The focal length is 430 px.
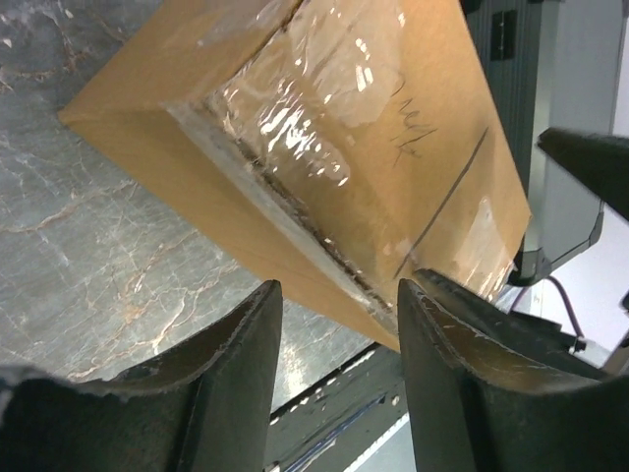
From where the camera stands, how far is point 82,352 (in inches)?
9.93

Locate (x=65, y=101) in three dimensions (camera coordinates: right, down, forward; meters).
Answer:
(-0.127, -0.068, 0.225)

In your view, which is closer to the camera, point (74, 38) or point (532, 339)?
point (532, 339)

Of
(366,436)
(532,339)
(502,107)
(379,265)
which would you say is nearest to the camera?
(532,339)

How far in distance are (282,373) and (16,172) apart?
9.31 inches

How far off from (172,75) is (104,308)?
0.551ft

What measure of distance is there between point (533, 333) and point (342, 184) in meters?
0.08

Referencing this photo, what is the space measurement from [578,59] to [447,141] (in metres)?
0.34

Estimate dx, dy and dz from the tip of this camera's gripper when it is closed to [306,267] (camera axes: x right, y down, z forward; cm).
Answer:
(-1.2, -0.6, 3.0)

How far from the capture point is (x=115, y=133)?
0.605 ft

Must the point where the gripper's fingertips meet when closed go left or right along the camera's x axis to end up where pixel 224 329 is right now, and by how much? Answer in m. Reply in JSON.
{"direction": "left", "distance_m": 0.030}

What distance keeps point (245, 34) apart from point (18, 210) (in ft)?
0.55

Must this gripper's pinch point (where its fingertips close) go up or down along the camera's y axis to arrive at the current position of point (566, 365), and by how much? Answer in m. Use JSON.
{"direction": "down", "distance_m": 0.021}

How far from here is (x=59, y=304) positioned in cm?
24.0

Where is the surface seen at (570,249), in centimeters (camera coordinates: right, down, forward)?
(31.2, 1.6, 49.4)

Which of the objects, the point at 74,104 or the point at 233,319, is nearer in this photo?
the point at 233,319

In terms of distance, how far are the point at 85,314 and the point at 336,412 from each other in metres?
0.26

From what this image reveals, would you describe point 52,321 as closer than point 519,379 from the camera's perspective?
No

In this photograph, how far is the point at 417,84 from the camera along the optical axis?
6.20 inches

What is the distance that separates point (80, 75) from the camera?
22.7 cm

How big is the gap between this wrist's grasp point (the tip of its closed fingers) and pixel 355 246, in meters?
0.02

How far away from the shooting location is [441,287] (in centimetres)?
16.6

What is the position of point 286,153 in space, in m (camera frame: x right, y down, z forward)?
(-0.008, -0.024, 0.126)

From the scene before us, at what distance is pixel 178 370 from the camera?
0.254ft

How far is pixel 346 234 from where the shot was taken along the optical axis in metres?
0.15

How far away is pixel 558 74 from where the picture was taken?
0.39 m

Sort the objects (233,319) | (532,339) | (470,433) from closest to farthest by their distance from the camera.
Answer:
(470,433), (233,319), (532,339)
